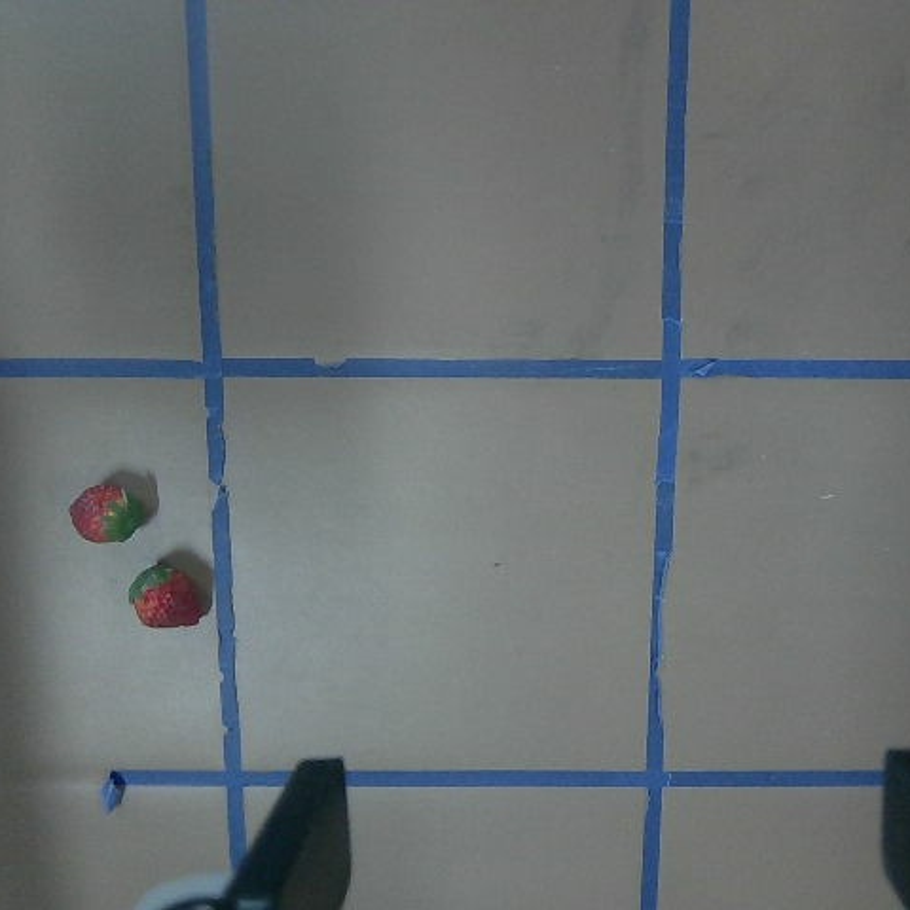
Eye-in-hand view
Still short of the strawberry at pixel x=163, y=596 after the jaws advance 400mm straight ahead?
nope
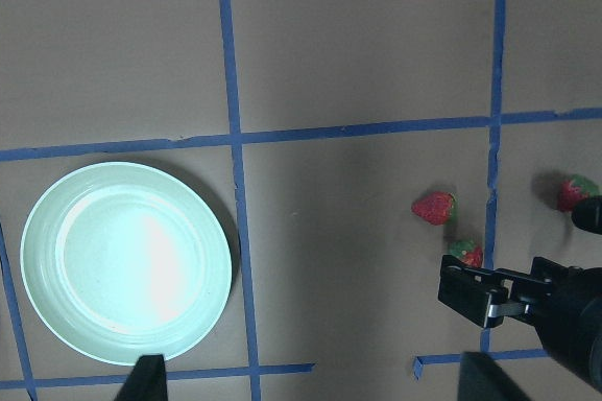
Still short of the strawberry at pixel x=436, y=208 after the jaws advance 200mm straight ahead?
yep
